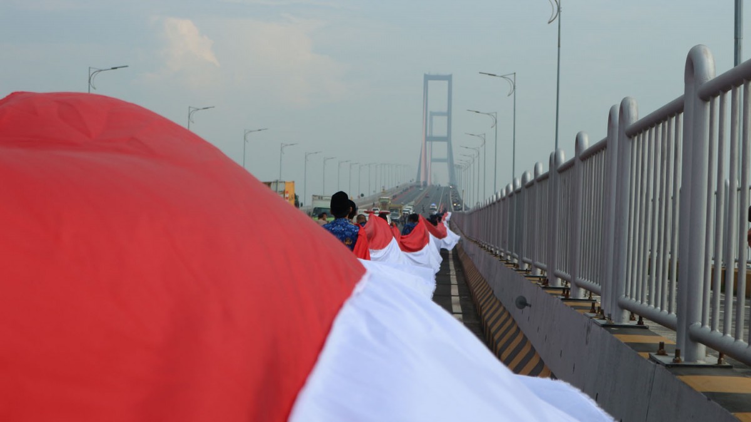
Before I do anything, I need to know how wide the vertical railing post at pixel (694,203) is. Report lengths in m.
0.08 m.
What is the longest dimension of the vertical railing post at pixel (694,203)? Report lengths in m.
1.02 m.
